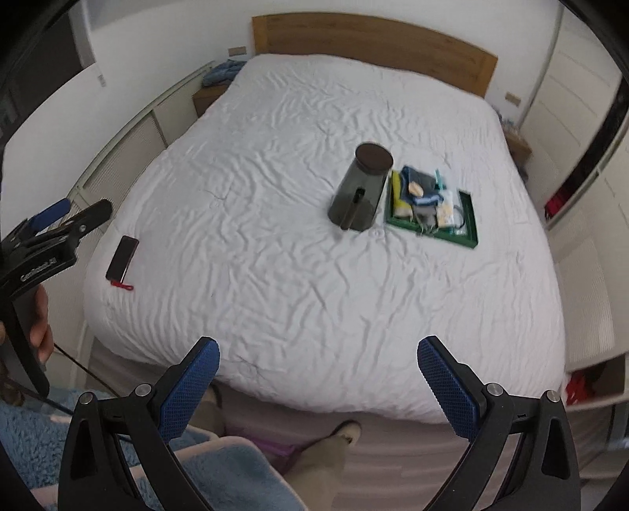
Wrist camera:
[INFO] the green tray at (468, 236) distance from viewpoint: 64.8 centimetres
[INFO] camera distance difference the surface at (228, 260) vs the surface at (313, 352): 9.2 centimetres
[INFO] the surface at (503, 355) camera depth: 50.6 centimetres
